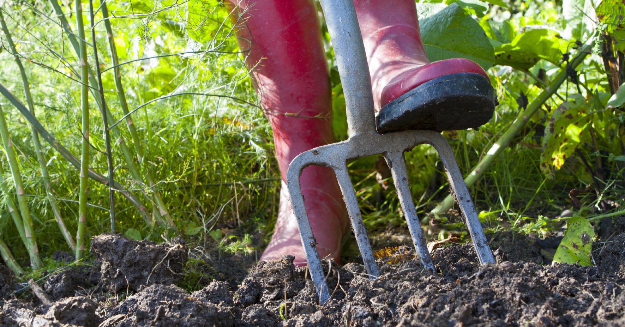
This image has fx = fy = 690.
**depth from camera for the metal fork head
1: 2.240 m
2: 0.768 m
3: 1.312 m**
2

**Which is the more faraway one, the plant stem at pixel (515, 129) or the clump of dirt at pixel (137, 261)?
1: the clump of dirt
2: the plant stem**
2

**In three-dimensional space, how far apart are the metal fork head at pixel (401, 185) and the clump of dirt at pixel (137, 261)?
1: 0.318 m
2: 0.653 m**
1

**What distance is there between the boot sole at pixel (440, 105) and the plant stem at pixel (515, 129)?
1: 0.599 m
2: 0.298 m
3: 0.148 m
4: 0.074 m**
2

